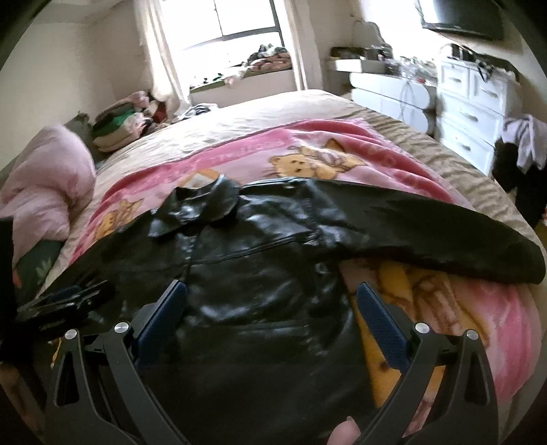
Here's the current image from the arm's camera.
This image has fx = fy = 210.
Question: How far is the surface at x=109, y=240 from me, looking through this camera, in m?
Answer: 0.348m.

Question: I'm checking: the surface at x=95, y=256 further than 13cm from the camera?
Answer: Yes.

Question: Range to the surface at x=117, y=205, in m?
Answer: 0.537m.

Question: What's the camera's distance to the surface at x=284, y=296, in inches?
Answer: 8.8in.

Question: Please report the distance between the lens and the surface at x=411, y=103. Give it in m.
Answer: 1.069m.

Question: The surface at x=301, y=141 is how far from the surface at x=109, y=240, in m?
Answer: 0.541m.

